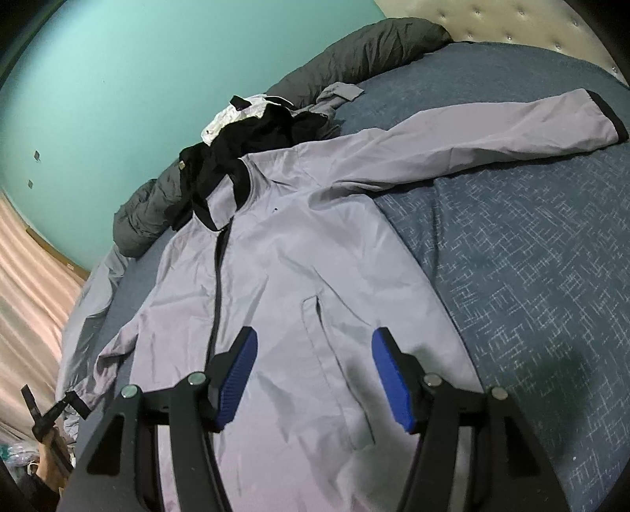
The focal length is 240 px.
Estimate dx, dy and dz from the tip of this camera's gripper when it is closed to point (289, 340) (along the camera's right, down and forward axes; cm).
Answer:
(-2.4, 3.1, 9.1)

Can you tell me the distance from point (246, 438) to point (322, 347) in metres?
0.11

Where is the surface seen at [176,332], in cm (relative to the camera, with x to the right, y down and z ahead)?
(-23.1, 10.7, 35.1)

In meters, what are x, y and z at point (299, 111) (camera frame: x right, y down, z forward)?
(-0.047, -0.522, 0.678)

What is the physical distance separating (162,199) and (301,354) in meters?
0.95

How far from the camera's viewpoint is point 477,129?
0.698ft

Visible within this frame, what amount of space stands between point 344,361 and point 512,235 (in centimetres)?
18.0

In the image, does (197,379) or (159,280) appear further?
(159,280)

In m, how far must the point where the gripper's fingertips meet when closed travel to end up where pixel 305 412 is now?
0.08

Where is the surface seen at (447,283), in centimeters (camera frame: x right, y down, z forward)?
(11.0, 1.2, 17.8)

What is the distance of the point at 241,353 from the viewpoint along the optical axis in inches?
3.71

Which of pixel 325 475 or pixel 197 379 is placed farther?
pixel 325 475

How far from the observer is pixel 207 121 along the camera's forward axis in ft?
3.17

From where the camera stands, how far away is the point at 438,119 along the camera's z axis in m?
0.25

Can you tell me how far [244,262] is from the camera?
0.34 meters

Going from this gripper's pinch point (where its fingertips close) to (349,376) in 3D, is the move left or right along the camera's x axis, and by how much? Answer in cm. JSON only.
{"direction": "right", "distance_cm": 2.5}

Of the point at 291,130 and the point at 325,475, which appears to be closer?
the point at 325,475

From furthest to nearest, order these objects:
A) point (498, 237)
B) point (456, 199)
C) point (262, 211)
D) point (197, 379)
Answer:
1. point (262, 211)
2. point (456, 199)
3. point (498, 237)
4. point (197, 379)

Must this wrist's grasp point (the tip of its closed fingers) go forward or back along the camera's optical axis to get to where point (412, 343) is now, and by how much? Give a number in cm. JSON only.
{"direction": "forward", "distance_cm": 2.5}

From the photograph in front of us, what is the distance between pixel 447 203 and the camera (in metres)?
0.22

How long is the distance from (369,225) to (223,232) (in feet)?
1.09

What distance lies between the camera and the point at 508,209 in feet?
0.55

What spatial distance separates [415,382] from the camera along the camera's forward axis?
0.07 m

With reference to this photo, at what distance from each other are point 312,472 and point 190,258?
486 mm

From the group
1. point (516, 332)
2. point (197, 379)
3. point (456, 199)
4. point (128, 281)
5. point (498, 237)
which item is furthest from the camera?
point (128, 281)

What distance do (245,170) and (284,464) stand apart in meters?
0.49

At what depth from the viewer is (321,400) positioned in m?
0.17
